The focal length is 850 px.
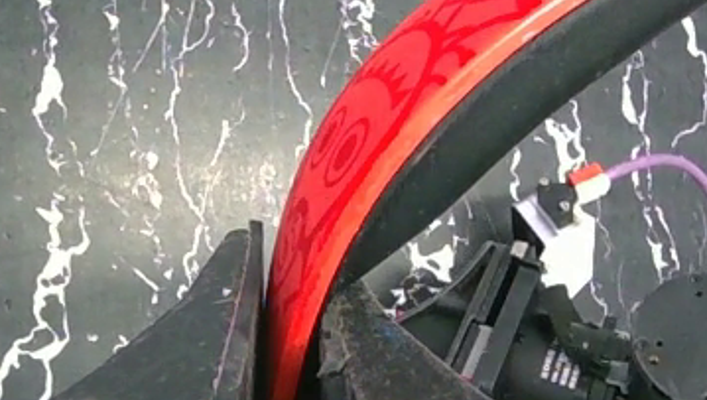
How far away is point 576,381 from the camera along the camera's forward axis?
1.349 feet

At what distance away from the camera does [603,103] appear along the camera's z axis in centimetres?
57.1

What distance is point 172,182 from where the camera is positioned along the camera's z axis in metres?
0.48

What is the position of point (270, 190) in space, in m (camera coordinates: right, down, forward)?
(-0.049, -0.006, 0.493)

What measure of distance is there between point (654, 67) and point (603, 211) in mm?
109

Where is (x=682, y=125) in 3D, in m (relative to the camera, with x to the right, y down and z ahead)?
(0.222, -0.052, 0.589)

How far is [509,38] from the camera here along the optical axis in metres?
0.09

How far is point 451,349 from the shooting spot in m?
0.43

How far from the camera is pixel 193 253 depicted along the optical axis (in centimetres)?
47.6

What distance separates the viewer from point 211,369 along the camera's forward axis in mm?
89

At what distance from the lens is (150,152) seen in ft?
1.55

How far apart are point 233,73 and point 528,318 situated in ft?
0.70

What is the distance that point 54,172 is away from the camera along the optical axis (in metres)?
0.46

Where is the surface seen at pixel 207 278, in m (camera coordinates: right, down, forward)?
(-0.021, 0.011, 0.122)

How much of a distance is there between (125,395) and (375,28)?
18.17 inches

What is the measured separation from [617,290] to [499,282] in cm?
15.9

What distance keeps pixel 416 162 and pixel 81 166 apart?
391 millimetres

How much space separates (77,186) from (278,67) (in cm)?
13.5
